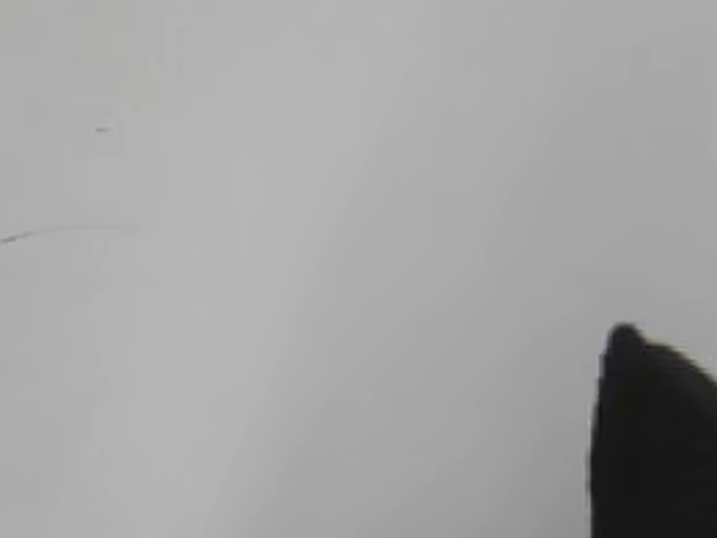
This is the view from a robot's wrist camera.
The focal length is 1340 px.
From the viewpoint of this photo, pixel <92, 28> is 17.0 inches away.
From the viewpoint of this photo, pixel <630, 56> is 17.4 inches away.
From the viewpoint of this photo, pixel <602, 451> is 4.8 inches away.
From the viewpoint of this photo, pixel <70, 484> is 13.9 inches away.
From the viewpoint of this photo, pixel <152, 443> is 14.2 inches away.
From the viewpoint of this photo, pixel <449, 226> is 15.8 inches away.
